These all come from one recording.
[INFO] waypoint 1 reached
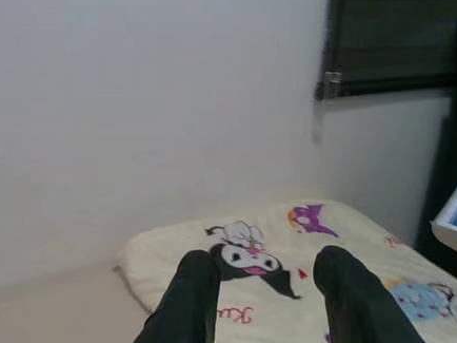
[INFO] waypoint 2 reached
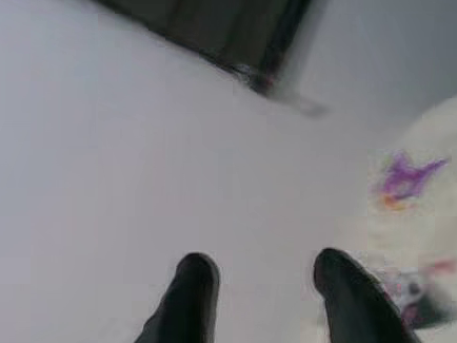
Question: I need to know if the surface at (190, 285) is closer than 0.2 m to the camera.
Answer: Yep.

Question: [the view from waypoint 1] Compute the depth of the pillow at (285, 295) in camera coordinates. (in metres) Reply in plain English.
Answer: 0.804 m from the camera.

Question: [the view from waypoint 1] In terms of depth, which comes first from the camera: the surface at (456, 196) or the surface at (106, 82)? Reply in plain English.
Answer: The surface at (456, 196) is nearer the lens.

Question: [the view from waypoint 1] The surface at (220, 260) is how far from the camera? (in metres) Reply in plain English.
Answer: 0.889 m from the camera.

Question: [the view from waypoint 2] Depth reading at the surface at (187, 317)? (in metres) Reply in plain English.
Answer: Somewhere near 0.079 m.

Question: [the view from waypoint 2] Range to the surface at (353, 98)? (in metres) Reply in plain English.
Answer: That's 0.881 m.

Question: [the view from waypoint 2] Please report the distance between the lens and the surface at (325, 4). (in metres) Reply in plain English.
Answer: Maybe 0.918 m.

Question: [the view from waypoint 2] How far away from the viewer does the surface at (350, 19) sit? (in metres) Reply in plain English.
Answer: 0.915 m or so.

